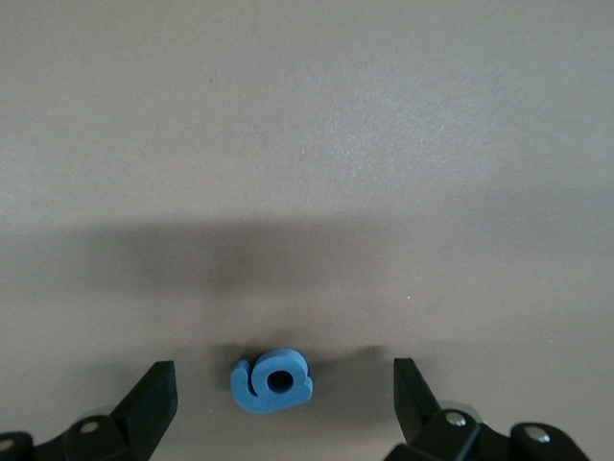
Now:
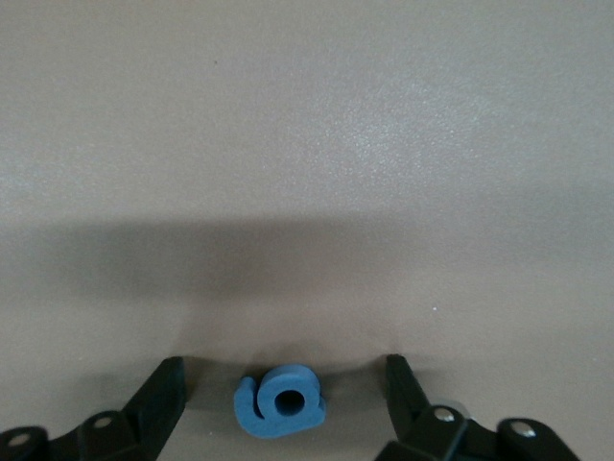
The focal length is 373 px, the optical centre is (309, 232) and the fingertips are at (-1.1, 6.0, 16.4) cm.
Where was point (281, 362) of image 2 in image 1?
[273, 346]
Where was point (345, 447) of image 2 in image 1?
[331, 421]
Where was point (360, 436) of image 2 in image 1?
[344, 412]
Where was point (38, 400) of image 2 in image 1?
[55, 384]
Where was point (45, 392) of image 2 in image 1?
[62, 375]
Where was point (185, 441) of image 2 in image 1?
[188, 417]
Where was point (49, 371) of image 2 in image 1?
[65, 356]
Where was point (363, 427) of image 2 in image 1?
[346, 404]
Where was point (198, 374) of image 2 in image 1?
[199, 357]
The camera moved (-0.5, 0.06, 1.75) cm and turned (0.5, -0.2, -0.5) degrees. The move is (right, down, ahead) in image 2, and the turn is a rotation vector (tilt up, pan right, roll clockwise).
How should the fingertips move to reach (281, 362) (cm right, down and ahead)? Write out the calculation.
Match in image 1: (273, 346)
Lens distortion: small
Corrected for the turn = (273, 346) rotated by (-0.5, 0.2, 0.5) degrees = (273, 349)
Parallax in y = 349 - 362 = -13 px
Pixels from centre = 349 - 232 = 117 px
Depth = (focal length * move down - pixels from centre * move ahead) / parallax = (373 * 0.06 - 117 * 1.75) / (-13) = (22.38 - 204.75) / (-13) = -182.37 / (-13) = 14.0 cm
Right of the camera = (x - centre x) * depth / focal length = (281 - 309) * 14.0 / 373 = -1.1 cm
Down from the camera = (y - centre y) * depth / focal length = (362 - 232) * 14.0 / 373 = 4.9 cm
Offset = (right, down, depth) - fingertips = (-1.1, 4.9, 14.0) - (-1.1, 6.0, 16.4) = (0.0, -1.1, -2.4) cm
Would the fingertips close on that exact spot? maybe
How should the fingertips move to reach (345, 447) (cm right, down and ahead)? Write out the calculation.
Match in image 1: (331, 421)
Lens distortion: small
Corrected for the turn = (331, 421) rotated by (-0.5, 0.2, 0.5) degrees = (331, 425)
Parallax in y = 425 - 447 = -22 px
Pixels from centre = 425 - 232 = 193 px
Depth = (focal length * move down - pixels from centre * move ahead) / parallax = (373 * 0.06 - 193 * 1.75) / (-22) = (22.38 - 337.75) / (-22) = -315.37 / (-22) = 14.3 cm
Right of the camera = (x - centre x) * depth / focal length = (345 - 309) * 14.3 / 373 = 1.4 cm
Down from the camera = (y - centre y) * depth / focal length = (447 - 232) * 14.3 / 373 = 8.2 cm
Offset = (right, down, depth) - fingertips = (1.4, 8.2, 14.3) - (-1.1, 6.0, 16.4) = (2.5, 2.2, -2.1) cm
Would the fingertips close on that exact spot? no
